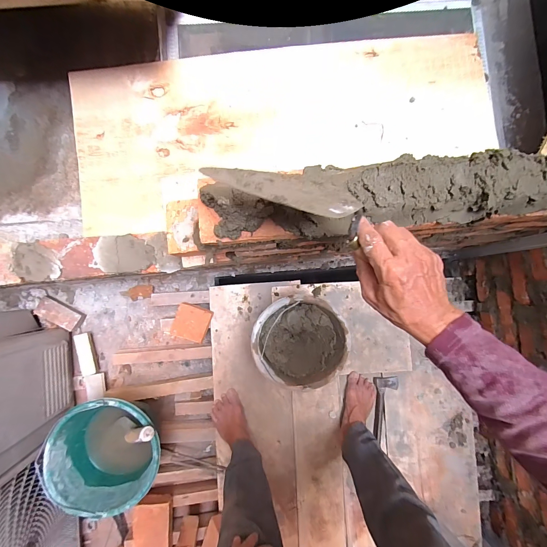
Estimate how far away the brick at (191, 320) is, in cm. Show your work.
Edges: (196, 305), (185, 340)
True span: about 11.1 cm
Span in the image = sqrt((196 - 185)^2 + (340 - 305)^2) = 37 px
Focal length: about 280 px
Distance = focal length * true span / span in the image = 280 * 11.1 / 37 = 84.0 cm
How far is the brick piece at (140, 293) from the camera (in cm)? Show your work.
Edges: (127, 295), (153, 289)
True span: about 8.7 cm
Span in the image = sqrt((153 - 127)^2 + (295 - 289)^2) = 27 px
Distance = focal length * true span / span in the image = 280 * 8.7 / 27 = 90.2 cm
